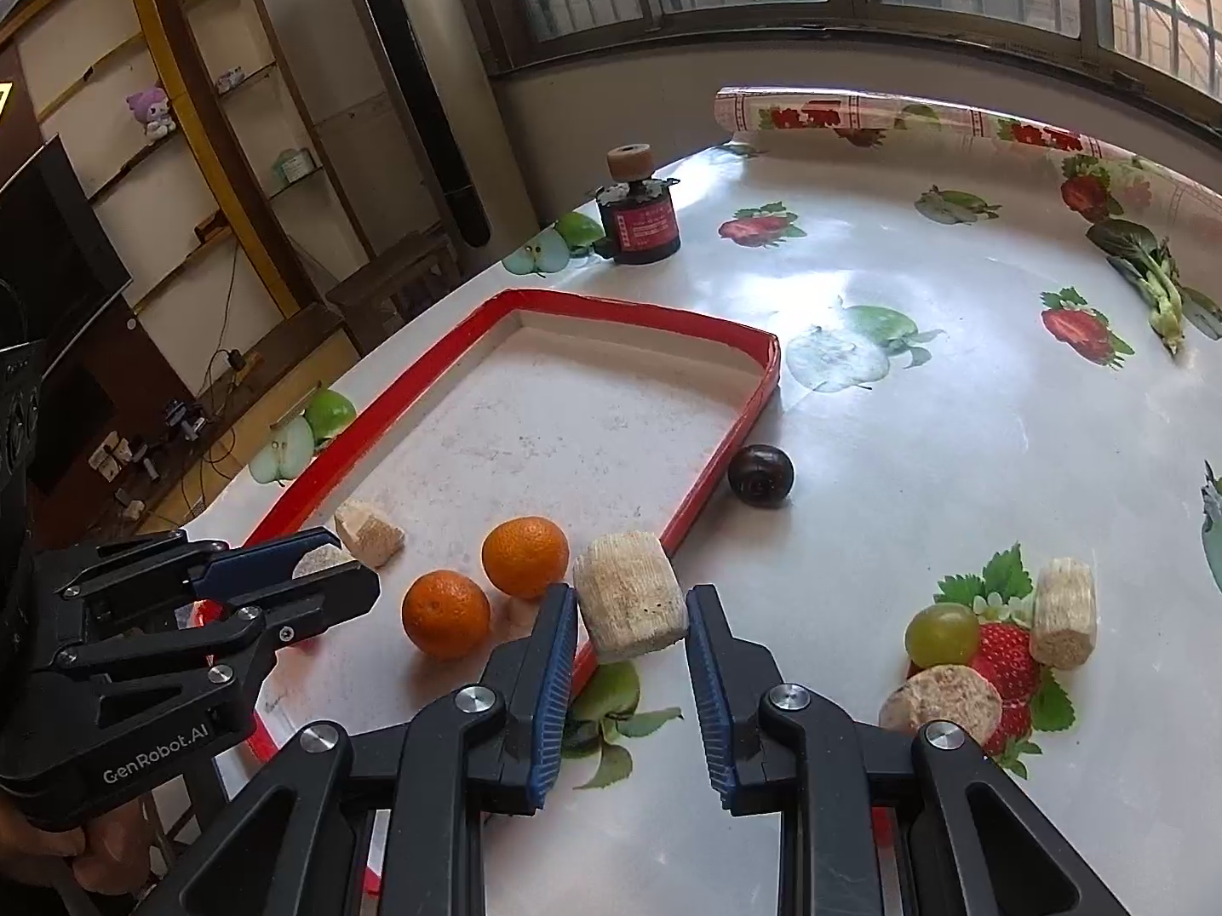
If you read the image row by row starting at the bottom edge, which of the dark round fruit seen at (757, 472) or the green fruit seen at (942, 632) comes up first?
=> the green fruit
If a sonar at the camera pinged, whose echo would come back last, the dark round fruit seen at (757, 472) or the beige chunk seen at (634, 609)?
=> the dark round fruit
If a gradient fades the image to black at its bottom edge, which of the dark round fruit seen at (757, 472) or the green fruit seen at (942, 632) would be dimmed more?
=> the green fruit
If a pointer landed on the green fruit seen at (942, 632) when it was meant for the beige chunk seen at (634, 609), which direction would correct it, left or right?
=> left
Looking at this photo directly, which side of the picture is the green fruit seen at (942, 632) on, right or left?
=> right
